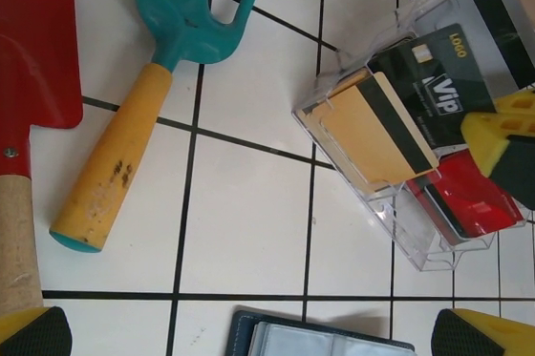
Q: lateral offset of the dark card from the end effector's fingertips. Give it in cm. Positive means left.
-11.6
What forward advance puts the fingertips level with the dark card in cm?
17.6
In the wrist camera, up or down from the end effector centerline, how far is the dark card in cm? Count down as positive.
-3.2
